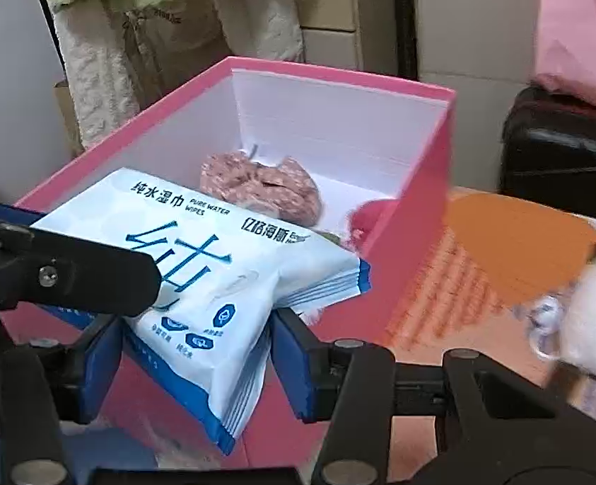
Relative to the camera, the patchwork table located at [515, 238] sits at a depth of 15.9 inches.
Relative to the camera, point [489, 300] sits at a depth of 14.1 inches.
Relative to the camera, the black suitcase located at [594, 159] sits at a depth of 30.1 inches.
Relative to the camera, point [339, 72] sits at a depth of 15.9 inches.
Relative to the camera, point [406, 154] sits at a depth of 16.5 inches.
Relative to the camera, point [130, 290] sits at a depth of 5.1 inches.
